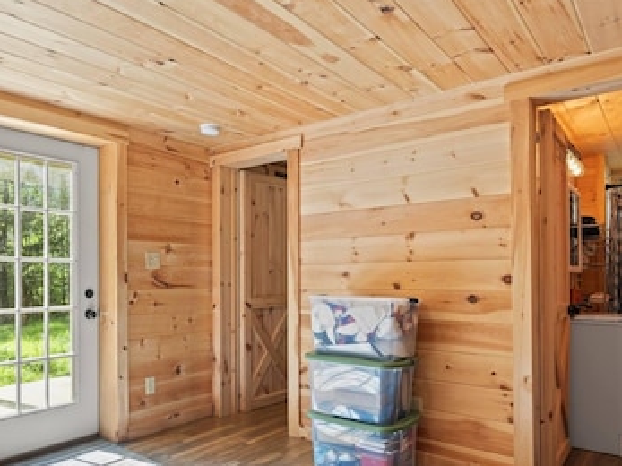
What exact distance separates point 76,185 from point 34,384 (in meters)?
1.37

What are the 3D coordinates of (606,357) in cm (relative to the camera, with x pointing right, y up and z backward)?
(194, -84, -352)

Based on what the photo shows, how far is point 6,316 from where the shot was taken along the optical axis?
303cm

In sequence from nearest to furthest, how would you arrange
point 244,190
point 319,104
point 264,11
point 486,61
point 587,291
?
point 264,11 → point 486,61 → point 319,104 → point 244,190 → point 587,291

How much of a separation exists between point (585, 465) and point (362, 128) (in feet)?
8.30

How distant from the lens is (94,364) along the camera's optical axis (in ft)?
11.5

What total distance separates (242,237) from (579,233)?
109 inches

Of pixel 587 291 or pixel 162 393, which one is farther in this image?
pixel 587 291

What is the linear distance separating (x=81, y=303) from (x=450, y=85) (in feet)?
9.04

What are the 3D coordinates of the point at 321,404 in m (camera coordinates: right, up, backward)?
(0.06, -1.03, -3.02)

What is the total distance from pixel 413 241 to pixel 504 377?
0.93m

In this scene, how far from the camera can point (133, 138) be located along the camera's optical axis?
12.2 ft

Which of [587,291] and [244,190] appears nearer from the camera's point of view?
[244,190]

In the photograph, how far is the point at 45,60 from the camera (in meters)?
2.51

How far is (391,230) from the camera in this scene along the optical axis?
3.31 metres

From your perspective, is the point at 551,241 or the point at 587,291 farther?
the point at 587,291

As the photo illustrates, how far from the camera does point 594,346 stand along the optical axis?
141 inches

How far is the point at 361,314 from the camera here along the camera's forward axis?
297 cm

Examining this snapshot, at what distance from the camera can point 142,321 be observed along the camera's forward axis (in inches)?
145

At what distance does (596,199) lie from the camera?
17.2 ft

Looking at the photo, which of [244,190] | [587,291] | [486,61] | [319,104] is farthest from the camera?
[587,291]

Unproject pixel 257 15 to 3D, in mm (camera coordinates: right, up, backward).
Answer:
(-227, 866, -2164)

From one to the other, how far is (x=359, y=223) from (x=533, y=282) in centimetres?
111
